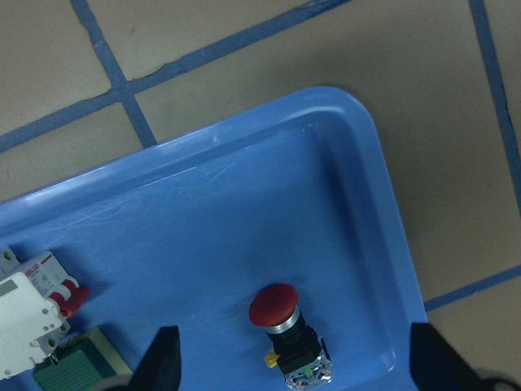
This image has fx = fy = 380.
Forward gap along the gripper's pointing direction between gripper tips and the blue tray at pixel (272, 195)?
0.117 meters
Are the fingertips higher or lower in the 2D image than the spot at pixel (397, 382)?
Higher
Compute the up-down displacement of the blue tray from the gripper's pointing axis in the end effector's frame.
Up: 0.046 meters
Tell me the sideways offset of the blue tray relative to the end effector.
Left: 0.006 meters
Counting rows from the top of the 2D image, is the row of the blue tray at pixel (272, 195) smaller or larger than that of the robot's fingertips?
Smaller
